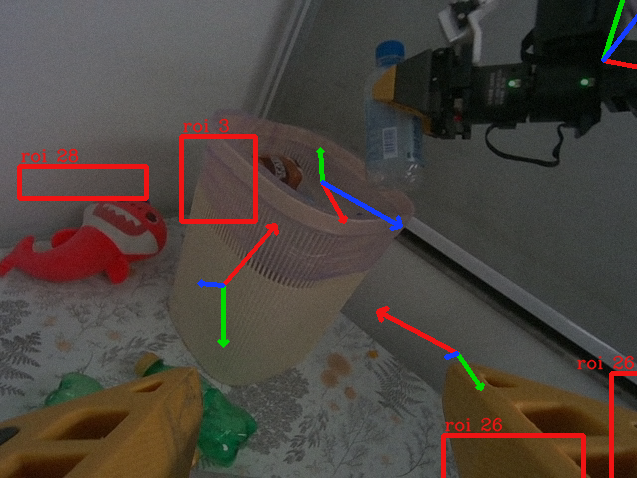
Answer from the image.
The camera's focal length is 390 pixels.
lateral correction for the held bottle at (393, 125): right
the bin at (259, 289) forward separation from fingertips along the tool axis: 30.3 cm
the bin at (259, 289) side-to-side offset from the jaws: left: 6.7 cm
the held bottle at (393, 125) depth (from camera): 40.1 cm
